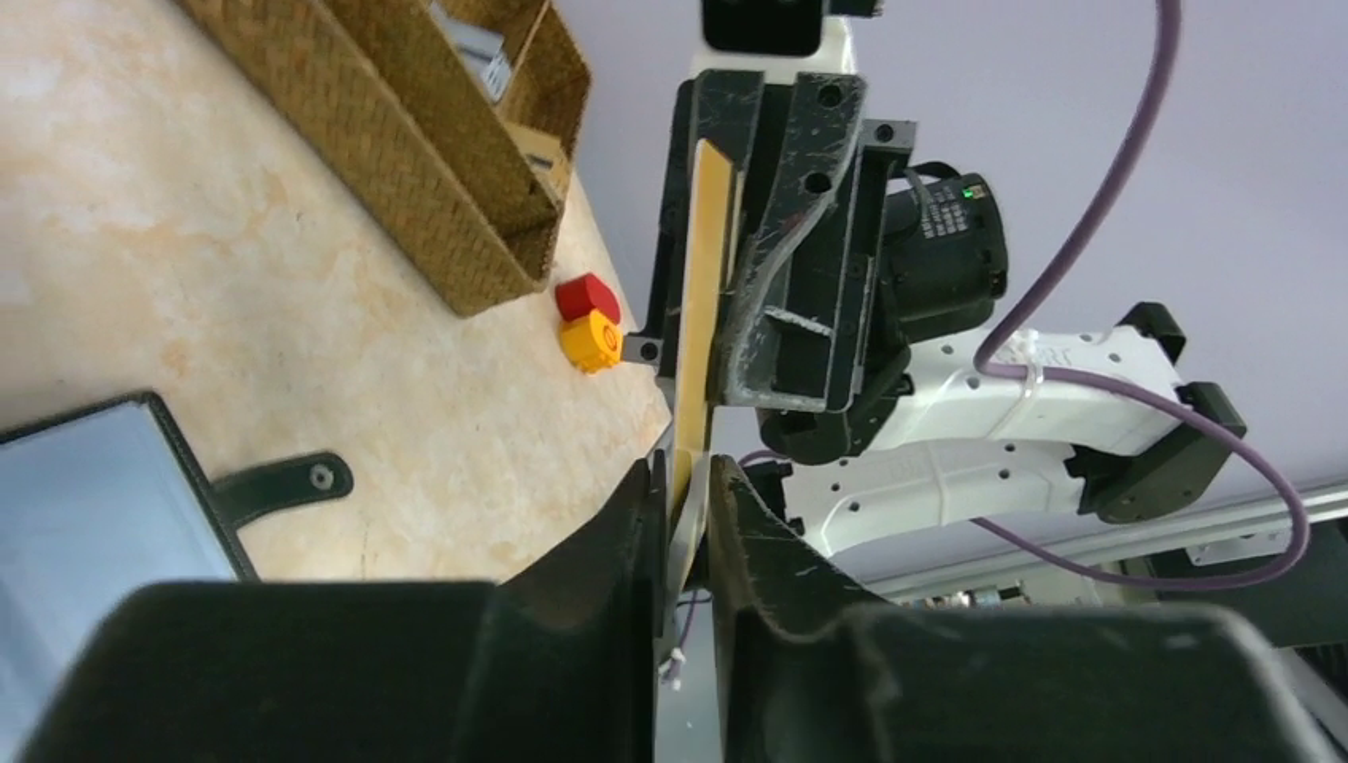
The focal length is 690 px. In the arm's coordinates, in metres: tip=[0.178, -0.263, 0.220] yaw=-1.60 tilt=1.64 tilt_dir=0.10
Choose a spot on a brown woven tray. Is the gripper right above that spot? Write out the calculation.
Brown woven tray: pixel (353, 64)
Where the gripper would land: (79, 668)
Error right in the picture ≈ -0.081 m, ignoring height (the point only appears right of the landing spot because of the viewpoint)
Error up in the picture ≈ 0.251 m
Picture right, in the arm's axes = (cos(yaw), sin(yaw)) = (cos(-1.60), sin(-1.60)) = (-0.029, -1.000)
Picture up, in the arm's axes = (-sin(yaw), cos(yaw)) = (1.000, -0.029)
Move = error right × picture right + error up × picture up = -0.081 × (-0.029, -1.000) + 0.251 × (1.000, -0.029) = (0.253, 0.074) m
New position = tip + move = (0.178, -0.263) + (0.253, 0.074) = (0.431, -0.189) m
Distance to move = √(0.253² + 0.074²) = 0.264 m
Lined up (within 0.02 m)? 0.264 ≥ 0.02, so no
